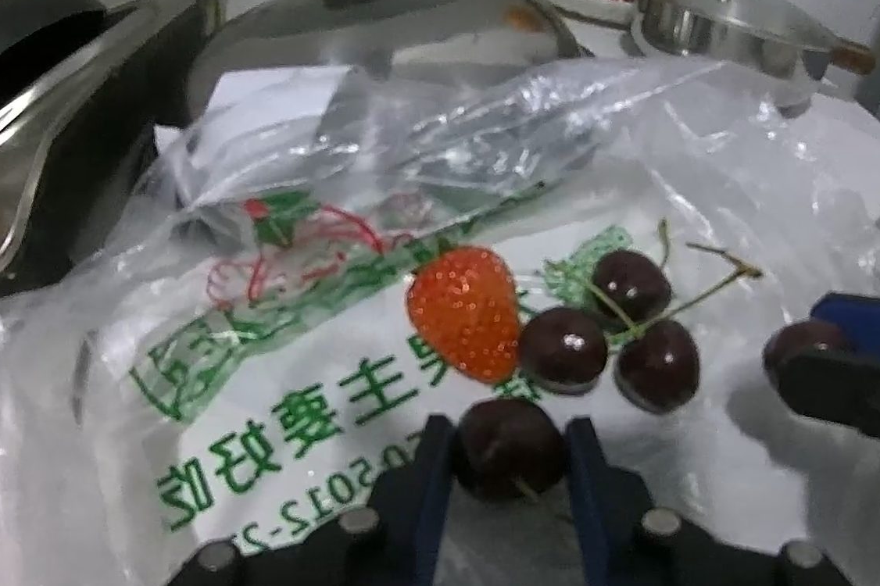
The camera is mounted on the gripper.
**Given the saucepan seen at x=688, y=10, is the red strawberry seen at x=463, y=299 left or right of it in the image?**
left

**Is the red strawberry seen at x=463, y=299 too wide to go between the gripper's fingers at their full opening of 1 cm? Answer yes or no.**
yes

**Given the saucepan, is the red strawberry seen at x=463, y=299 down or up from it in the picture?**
down

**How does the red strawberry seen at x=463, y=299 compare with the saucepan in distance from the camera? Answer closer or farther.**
closer

